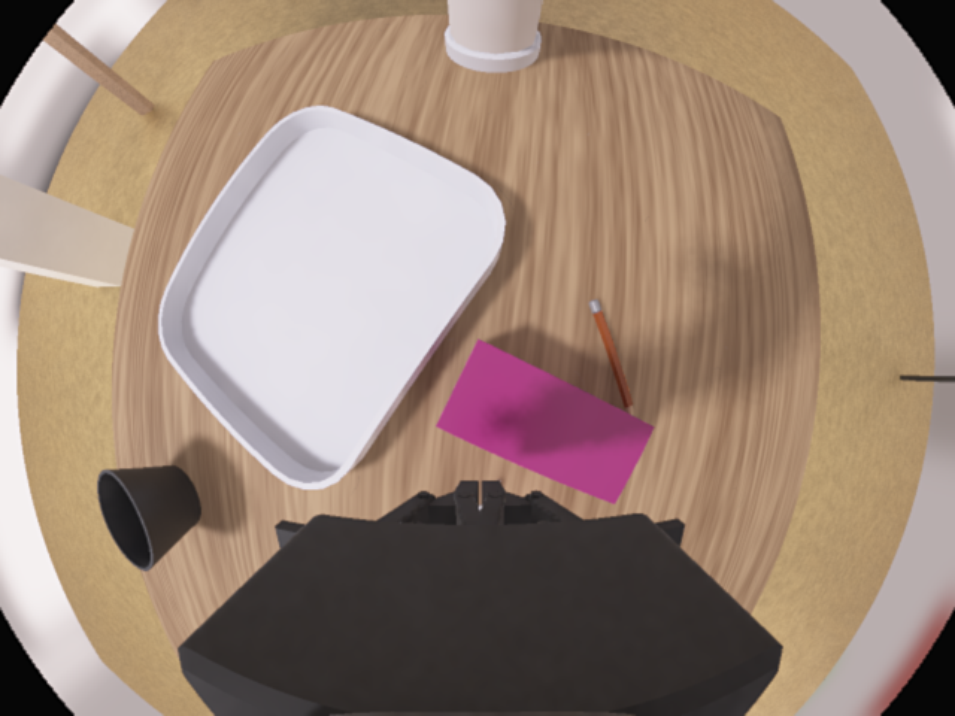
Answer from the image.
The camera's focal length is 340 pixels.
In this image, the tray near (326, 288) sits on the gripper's left.
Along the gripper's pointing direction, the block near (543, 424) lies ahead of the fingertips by 39 millimeters.
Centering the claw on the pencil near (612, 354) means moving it 90 millimeters right and 60 millimeters up.
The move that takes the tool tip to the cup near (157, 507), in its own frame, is 252 millimeters left, 60 millimeters down and 18 millimeters forward.
